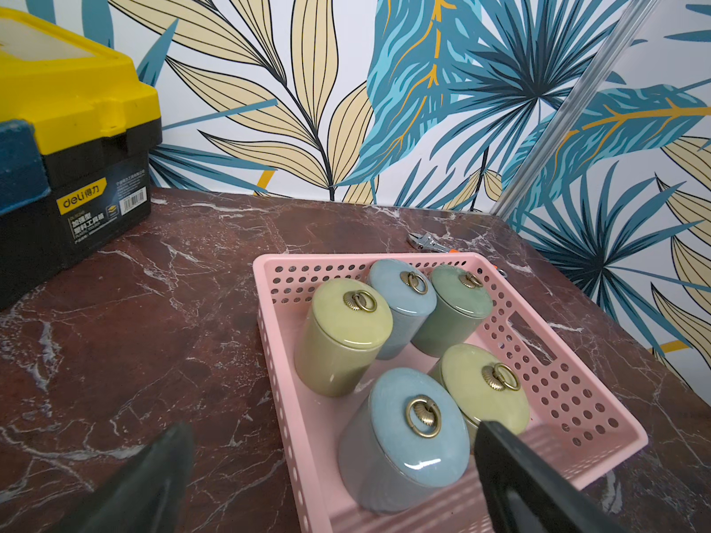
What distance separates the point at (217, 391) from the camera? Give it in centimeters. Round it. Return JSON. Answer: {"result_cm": 27}
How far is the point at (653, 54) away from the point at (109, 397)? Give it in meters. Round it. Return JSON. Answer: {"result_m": 1.02}
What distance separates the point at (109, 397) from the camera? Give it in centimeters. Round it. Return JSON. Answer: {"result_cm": 23}
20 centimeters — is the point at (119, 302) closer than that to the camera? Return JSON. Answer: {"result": false}
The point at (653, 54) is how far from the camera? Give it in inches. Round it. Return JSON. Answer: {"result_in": 25}
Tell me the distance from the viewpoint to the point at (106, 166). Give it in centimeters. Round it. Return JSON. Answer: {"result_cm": 29}
